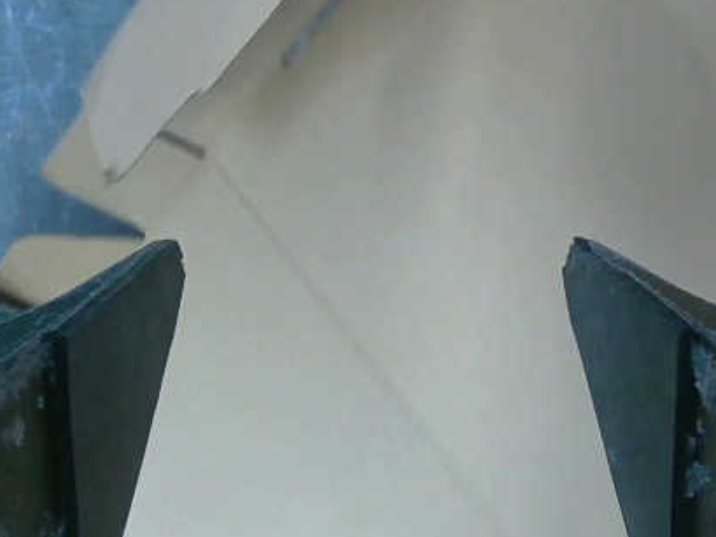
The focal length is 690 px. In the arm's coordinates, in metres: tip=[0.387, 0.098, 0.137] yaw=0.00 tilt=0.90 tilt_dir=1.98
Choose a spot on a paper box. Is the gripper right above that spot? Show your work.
Paper box: pixel (590, 9)
Where the gripper would land: (517, 195)
Offset right in the image: about 0.026 m
Offset up in the image: about 0.067 m
Image right, in the arm's axes = (cos(yaw), sin(yaw)) = (cos(0.00), sin(0.00)) = (1.000, 0.000)
Image up, in the arm's axes = (-sin(yaw), cos(yaw)) = (0.000, 1.000)
Move = offset right * image right + offset up * image up = 0.026 * (1.000, 0.000) + 0.067 * (0.000, 1.000) = (0.026, 0.067) m
New position = tip + move = (0.387, 0.098) + (0.026, 0.067) = (0.413, 0.165) m
Length of the move = sqrt(0.026^2 + 0.067^2) = 0.072 m
Lined up (within 0.02 m)? 0.072 >= 0.02, so no
